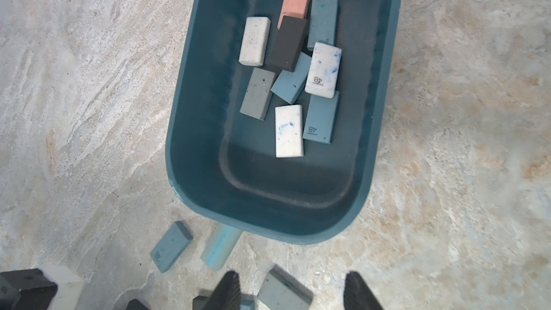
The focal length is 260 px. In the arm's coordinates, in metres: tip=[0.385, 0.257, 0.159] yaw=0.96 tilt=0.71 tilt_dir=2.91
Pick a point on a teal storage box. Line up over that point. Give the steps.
Teal storage box: at (196, 97)
Spot straight below the gripper: (344, 230)
Gap right in the image: about -0.120 m
Gap up in the image: about 0.105 m
Image right, in the arm's axes = (cos(yaw), sin(yaw)) = (cos(0.96), sin(0.96)) = (0.574, 0.819)
Image up, in the arm's axes = (-sin(yaw), cos(yaw)) = (-0.819, 0.574)
Move = gap right * image right + gap up * image up = -0.120 * (0.574, 0.819) + 0.105 * (-0.819, 0.574) = (-0.155, -0.038) m
Target = tip + move = (0.385, 0.257) + (-0.155, -0.038) = (0.230, 0.219) m
Distance to move = sqrt((-0.155)^2 + (-0.038)^2) = 0.160 m
Lined up before moving (within 0.02 m)? 0.160 >= 0.02, so no
